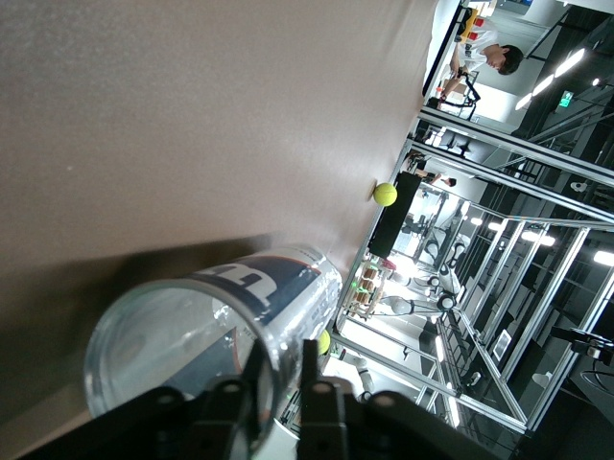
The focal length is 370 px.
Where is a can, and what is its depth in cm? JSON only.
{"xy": [182, 333], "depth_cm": 18.7}
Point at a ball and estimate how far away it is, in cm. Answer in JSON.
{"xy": [385, 194], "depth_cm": 107.7}
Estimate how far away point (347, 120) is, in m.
0.407
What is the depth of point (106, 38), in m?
0.102
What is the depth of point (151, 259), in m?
0.166
